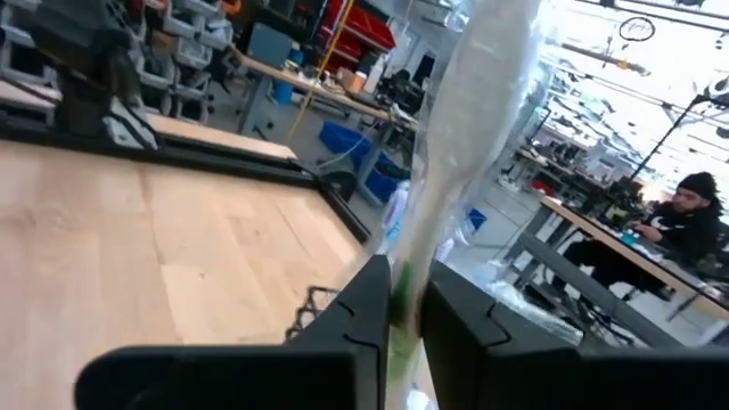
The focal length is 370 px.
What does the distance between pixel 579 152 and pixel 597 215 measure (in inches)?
92.37

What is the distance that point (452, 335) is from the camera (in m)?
0.07

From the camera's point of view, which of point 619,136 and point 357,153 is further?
point 619,136

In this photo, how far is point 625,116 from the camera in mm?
4190

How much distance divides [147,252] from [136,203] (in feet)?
0.29

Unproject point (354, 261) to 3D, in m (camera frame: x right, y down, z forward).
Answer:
(-0.016, 0.080, 0.538)

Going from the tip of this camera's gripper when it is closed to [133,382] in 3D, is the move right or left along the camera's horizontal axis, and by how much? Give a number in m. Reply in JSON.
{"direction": "left", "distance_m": 0.033}

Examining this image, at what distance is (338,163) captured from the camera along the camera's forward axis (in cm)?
314.4

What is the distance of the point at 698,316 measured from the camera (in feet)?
7.02

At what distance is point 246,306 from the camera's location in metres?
0.36

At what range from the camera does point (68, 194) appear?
1.244 feet

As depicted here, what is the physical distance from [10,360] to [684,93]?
5185mm

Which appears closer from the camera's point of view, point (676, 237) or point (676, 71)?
point (676, 237)

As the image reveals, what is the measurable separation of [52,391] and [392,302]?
0.26 meters

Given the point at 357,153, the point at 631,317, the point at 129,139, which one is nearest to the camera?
the point at 129,139

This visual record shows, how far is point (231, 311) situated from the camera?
13.77 inches

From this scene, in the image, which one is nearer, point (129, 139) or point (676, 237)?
point (129, 139)

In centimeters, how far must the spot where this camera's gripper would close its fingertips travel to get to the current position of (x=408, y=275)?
2.3

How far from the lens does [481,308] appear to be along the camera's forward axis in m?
0.07

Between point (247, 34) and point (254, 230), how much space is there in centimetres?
180.7

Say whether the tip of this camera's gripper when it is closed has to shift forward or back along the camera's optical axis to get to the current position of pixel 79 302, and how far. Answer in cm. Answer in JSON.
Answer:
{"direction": "forward", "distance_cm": 17.6}

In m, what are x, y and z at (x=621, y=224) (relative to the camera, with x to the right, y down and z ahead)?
(1.702, 0.121, 2.425)

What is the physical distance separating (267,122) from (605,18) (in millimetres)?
3886

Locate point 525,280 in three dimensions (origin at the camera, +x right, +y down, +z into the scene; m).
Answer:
(1.237, 0.574, 2.833)

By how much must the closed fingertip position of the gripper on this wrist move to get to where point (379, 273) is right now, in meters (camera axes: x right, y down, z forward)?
(-0.007, -0.002, -0.020)

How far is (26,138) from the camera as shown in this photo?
41.4 centimetres

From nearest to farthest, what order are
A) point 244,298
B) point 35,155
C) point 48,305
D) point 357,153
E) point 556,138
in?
1. point 48,305
2. point 244,298
3. point 35,155
4. point 357,153
5. point 556,138
